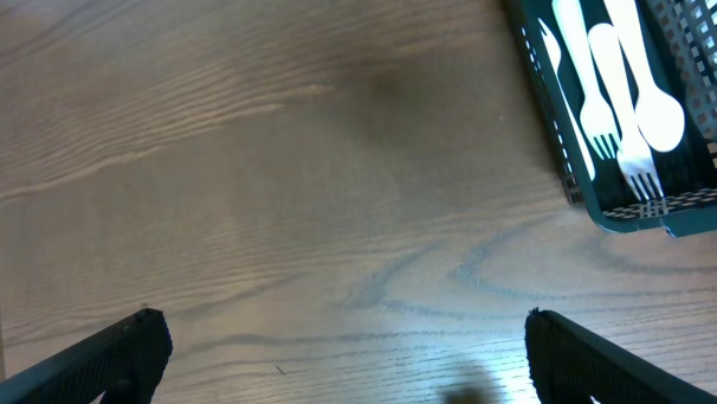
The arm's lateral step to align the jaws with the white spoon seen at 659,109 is 0.269 m to the right.
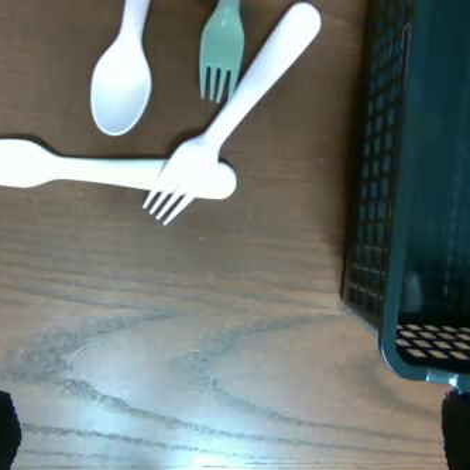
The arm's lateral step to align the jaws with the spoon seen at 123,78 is 0.057 m to the left.
